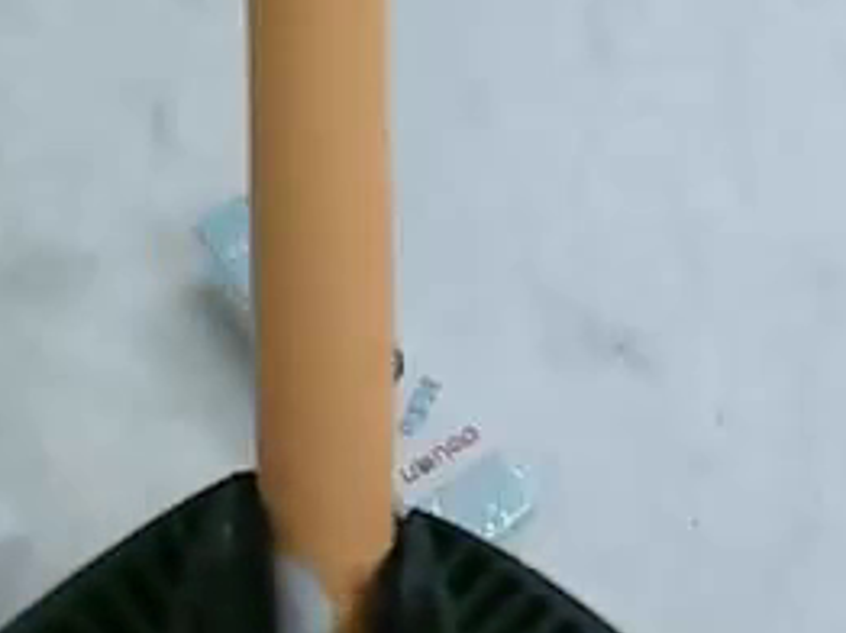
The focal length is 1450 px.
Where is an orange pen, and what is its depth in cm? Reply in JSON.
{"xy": [318, 50], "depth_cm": 11.9}
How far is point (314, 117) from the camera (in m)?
0.121
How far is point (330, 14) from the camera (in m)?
0.119
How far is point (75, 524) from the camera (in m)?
0.189
